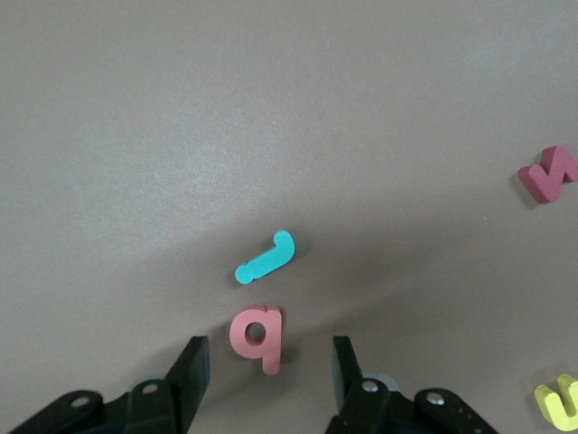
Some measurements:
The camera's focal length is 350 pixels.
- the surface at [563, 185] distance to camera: 7.4 inches.
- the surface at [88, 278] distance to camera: 6.6 inches.
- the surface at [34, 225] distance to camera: 6.5 inches.
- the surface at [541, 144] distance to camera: 7.3 inches.
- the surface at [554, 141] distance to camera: 7.3 inches.
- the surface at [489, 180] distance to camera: 7.3 inches.
